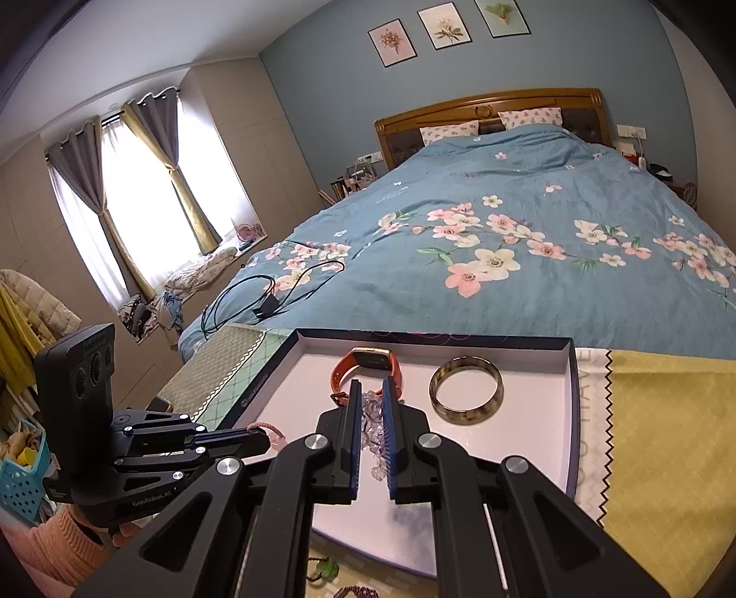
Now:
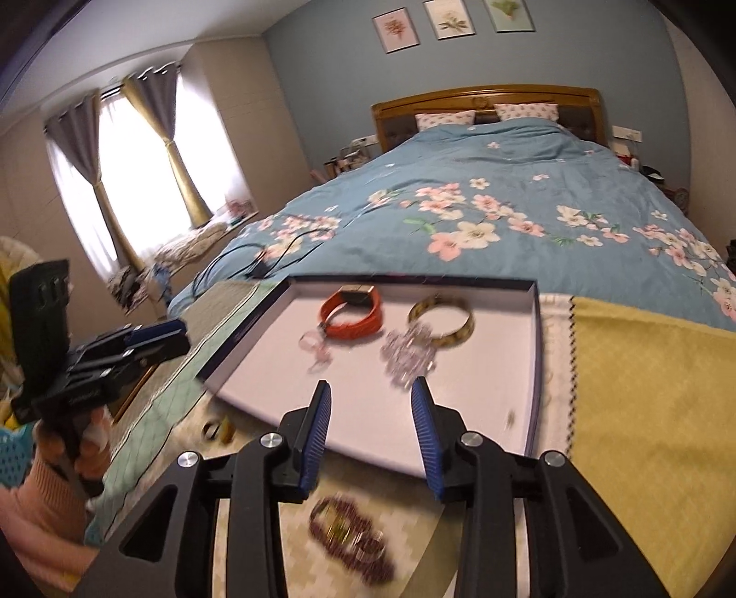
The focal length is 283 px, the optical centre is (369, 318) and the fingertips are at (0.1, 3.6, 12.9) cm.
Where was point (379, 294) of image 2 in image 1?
[397, 356]
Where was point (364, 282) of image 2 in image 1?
[379, 341]
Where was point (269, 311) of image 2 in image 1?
[276, 372]
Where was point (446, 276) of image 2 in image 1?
[473, 335]
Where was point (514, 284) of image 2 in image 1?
[548, 341]
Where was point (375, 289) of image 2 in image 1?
[393, 352]
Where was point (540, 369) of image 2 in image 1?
[576, 443]
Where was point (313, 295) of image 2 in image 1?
[323, 351]
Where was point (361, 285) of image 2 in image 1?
[377, 346]
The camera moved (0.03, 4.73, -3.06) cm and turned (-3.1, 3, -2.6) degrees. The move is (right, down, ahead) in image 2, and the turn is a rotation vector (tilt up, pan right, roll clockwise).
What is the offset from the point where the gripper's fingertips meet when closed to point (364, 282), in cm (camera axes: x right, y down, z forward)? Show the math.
Same point in image 1: (379, 341)
Lens distortion: small
Corrected for the turn = (379, 341) rotated by (3.1, -3, 2.6) degrees = (363, 326)
Shift in y = 326 - 282 = 44 px
Pixels from centre = 326 - 318 = 8 px
Depth = (focal length · move down - pixels from centre · move ahead) / shift = (283 · 4.73 - 8 · (-3.06)) / 44 = (1338.59 - (-24.48)) / 44 = 1363.07 / 44 = 31.0 cm
Right of the camera = (x - centre x) · depth / focal length = (364 - 369) · 31.0 / 283 = -0.5 cm
Down from the camera = (y - centre y) · depth / focal length = (282 - 318) · 31.0 / 283 = -3.9 cm
From the fingertips = (right, down, depth) - fingertips = (-0.5, -3.9, 31.0) - (0.1, 3.6, 12.9) = (-0.6, -7.5, 18.1) cm
Between the fingers? no
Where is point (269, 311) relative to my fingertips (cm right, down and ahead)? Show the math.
Same point in image 1: (276, 372)
Lens distortion: small
Corrected for the turn = (276, 372) rotated by (3.1, -3, 2.6) degrees = (258, 353)
Shift in y = 353 - 311 = 42 px
Pixels from centre = 353 - 318 = 35 px
Depth = (focal length · move down - pixels from centre · move ahead) / shift = (283 · 4.73 - 35 · (-3.06)) / 42 = (1338.59 - (-107.1)) / 42 = 1445.69 / 42 = 34.4 cm
Right of the camera ≈ -12.8 cm
Down from the camera ≈ -0.9 cm
From the fingertips = (right, down, depth) - fingertips = (-12.8, -0.9, 34.4) - (0.1, 3.6, 12.9) = (-12.9, -4.5, 21.5) cm
Between the fingers? no
